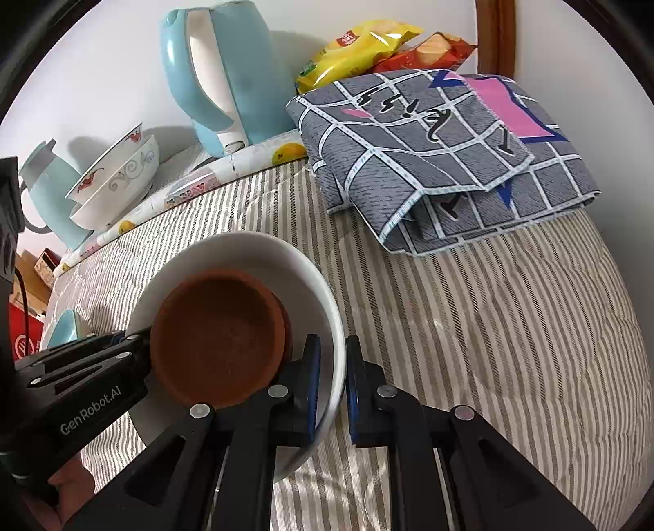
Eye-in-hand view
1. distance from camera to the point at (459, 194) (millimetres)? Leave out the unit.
166
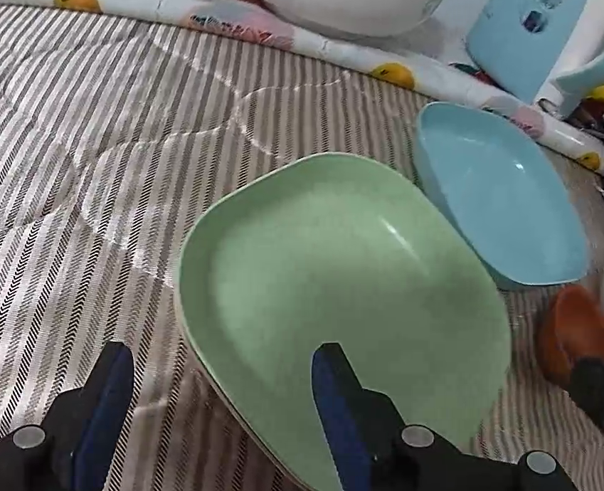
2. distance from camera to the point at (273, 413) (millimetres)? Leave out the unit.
161
